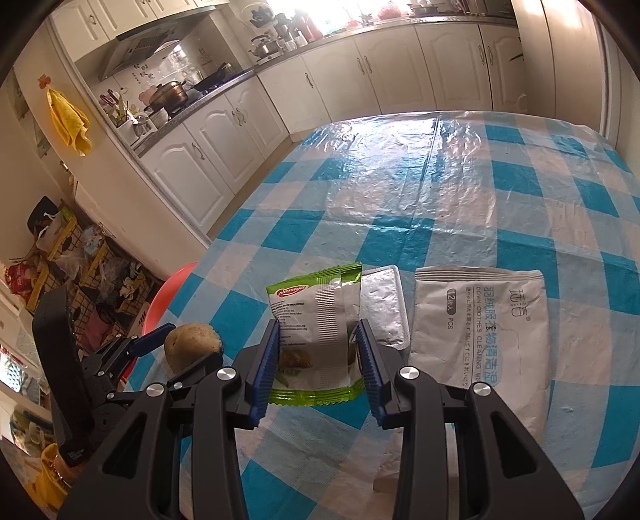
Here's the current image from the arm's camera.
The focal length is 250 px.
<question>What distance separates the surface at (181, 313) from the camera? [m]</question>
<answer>Approximately 0.244 meters.</answer>
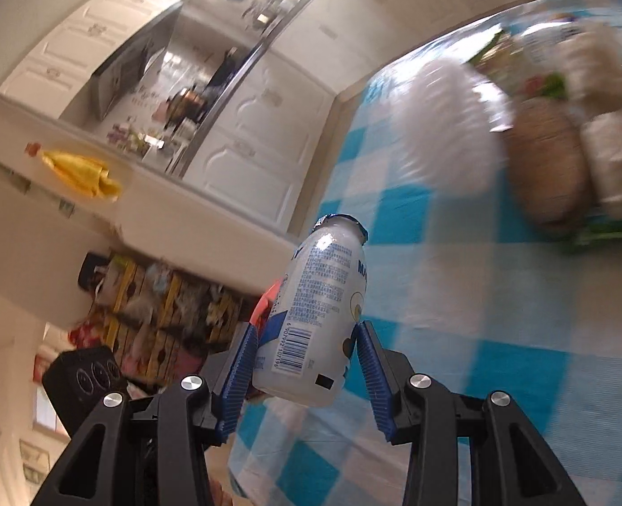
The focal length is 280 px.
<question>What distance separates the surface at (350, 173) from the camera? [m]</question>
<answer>Approximately 0.298 meters.</answer>
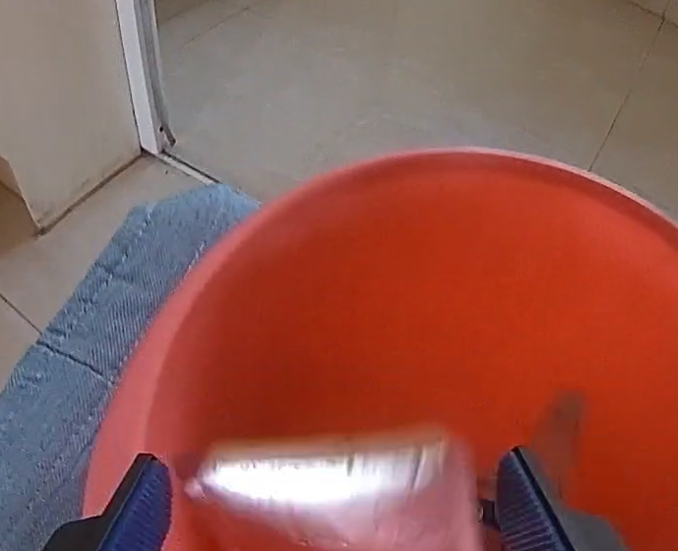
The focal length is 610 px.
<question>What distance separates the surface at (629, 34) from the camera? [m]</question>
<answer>Approximately 1.342 meters.</answer>
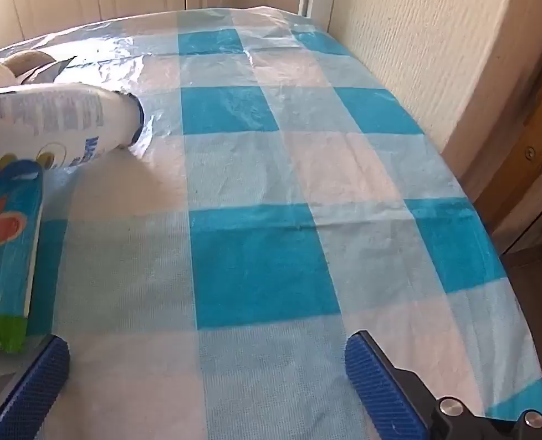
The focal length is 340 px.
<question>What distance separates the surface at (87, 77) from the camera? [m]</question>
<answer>Approximately 0.219 meters.</answer>
